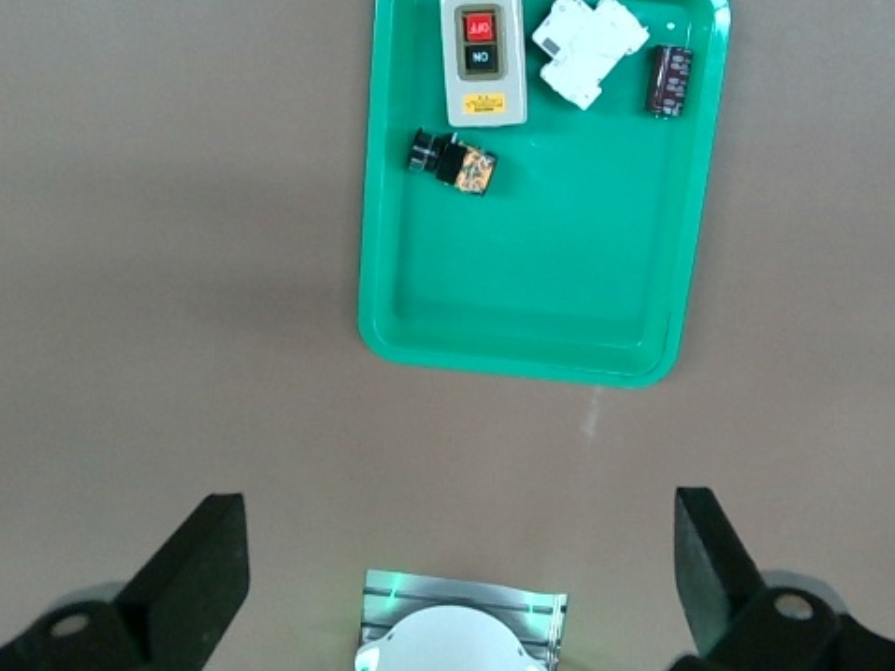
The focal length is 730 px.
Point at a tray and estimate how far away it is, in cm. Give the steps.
Position in the image: (552, 277)
Edge pixels: (367, 147), (706, 183)
Apparent size = sqrt((706 - 367)**2 + (183 - 147)**2) = 341 px
Real size ~ 26.2 cm
Depth = focal length * real size / apparent size = 730 * 26.2 / 341 = 56.1 cm
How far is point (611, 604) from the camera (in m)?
0.681
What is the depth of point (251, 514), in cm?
67.2
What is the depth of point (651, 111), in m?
0.551
